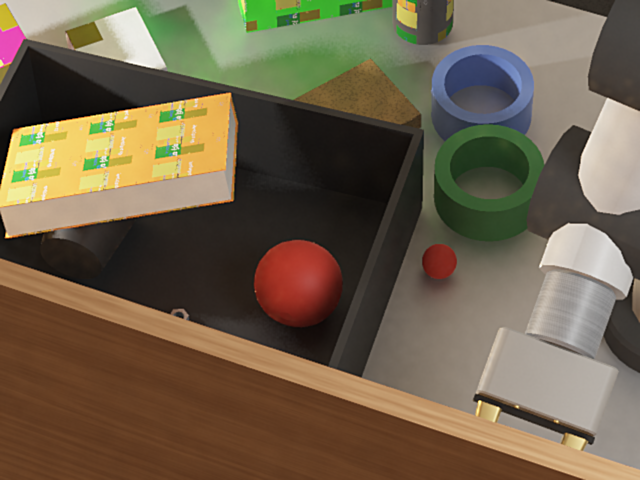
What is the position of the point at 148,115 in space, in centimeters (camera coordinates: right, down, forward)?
(-15.9, -11.6, 220.7)

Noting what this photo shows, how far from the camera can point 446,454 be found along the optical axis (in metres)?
1.617

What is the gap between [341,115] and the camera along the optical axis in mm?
2217

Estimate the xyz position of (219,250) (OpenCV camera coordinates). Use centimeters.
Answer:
(-9.6, 1.0, 227.3)

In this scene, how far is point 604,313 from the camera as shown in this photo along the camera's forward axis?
1911 millimetres

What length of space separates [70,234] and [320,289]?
0.239 m

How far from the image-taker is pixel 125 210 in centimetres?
211.8

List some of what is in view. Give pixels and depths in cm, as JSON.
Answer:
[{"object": "book", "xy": [120, 165], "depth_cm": 213.6}]

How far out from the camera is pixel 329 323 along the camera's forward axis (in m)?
2.221

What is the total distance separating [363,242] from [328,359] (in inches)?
5.41

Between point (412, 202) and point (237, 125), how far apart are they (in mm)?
180

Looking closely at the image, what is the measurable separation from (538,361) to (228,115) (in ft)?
1.423

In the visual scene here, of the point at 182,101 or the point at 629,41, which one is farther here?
the point at 182,101

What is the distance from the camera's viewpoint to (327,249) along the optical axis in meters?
2.271

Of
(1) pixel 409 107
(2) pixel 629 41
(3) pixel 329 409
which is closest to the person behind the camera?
(3) pixel 329 409

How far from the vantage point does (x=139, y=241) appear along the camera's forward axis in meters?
2.282

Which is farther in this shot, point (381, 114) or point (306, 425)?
point (381, 114)

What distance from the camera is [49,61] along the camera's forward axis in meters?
2.286
